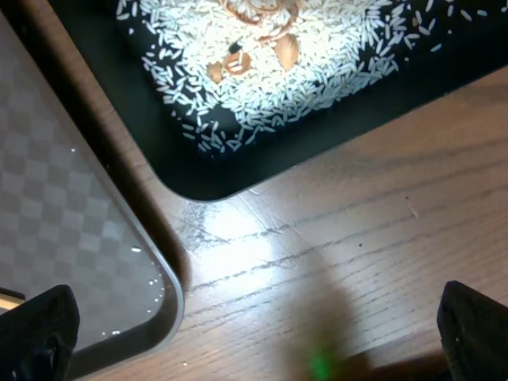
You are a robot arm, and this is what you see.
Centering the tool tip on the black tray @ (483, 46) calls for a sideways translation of 11.3 centimeters to the right.
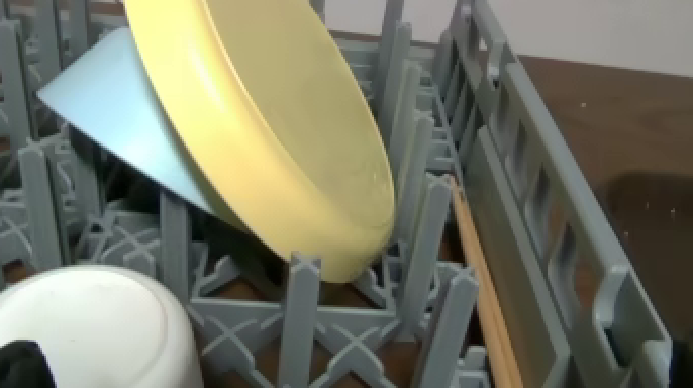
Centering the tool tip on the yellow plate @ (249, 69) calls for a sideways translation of 3.8 centimeters to the left.
